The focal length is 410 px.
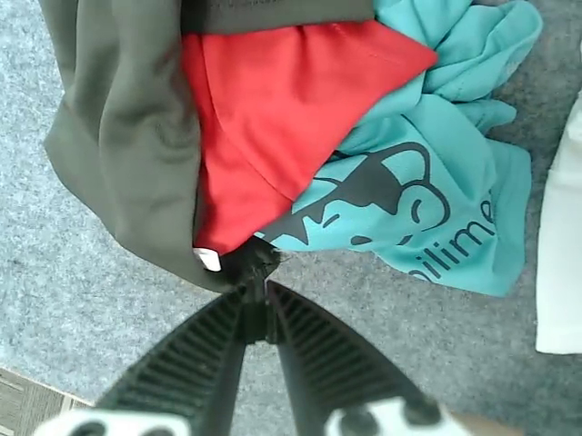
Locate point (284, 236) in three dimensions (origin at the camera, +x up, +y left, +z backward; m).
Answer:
(-0.009, 0.002, -0.200)

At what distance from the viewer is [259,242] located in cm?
23.5

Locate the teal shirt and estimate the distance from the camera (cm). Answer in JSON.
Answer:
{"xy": [427, 201], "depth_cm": 18.1}

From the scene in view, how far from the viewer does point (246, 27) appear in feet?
0.565

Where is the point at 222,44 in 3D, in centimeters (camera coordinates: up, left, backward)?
(7.3, 2.8, -17.4)

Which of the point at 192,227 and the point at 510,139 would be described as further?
the point at 510,139

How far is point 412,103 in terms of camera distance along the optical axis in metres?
0.173

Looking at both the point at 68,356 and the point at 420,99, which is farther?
the point at 68,356

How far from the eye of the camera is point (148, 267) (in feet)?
0.860

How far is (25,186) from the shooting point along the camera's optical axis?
265mm

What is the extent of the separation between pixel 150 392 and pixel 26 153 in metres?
0.236

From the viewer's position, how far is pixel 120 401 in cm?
8.2

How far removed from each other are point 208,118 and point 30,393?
4.001 feet

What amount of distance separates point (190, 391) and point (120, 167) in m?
0.125

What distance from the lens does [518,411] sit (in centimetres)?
24.1

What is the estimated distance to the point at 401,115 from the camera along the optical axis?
0.605ft

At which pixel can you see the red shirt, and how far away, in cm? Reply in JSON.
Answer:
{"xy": [274, 118], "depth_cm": 17.8}

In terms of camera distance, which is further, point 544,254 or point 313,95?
point 544,254

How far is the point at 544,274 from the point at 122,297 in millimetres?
253
